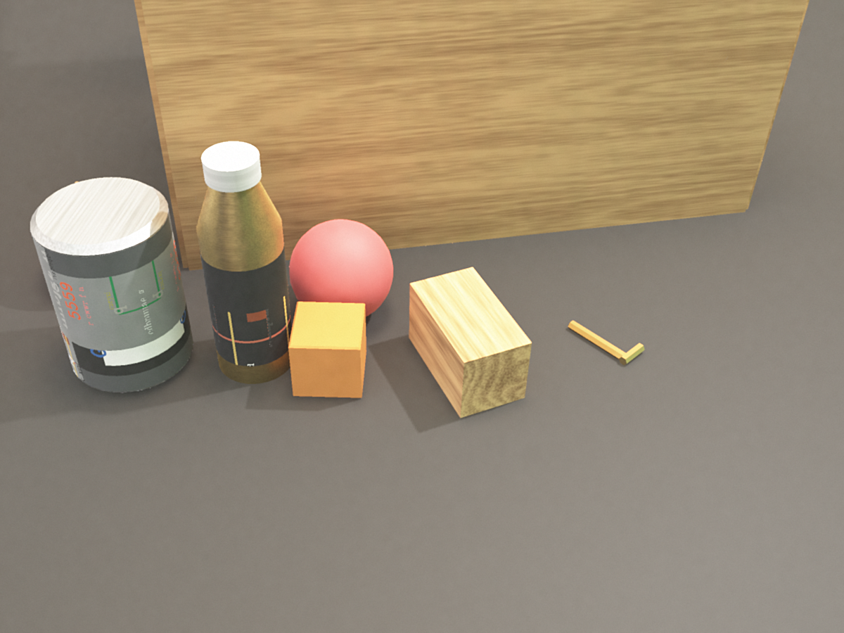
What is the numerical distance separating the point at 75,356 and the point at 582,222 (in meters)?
0.368

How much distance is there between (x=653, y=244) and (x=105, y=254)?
1.284 feet

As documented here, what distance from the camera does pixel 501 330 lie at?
0.546m

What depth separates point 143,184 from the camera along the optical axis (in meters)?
0.538

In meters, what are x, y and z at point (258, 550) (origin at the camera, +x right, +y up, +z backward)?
(-0.084, -0.120, -0.480)

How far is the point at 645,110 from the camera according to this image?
64.7 centimetres

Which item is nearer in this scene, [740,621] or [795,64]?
[740,621]

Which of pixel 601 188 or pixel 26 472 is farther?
pixel 601 188

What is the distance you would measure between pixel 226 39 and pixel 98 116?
1.027 ft

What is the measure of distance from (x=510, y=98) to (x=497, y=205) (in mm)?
84

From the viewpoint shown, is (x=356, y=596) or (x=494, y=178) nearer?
(x=356, y=596)

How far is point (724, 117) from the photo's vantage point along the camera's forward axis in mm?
664

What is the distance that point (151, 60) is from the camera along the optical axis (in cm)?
55.8

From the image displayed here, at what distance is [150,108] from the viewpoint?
0.832 metres

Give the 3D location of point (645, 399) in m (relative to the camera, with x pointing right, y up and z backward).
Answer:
(0.135, -0.051, -0.568)

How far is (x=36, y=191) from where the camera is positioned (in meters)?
0.728

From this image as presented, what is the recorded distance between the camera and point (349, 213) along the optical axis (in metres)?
0.652
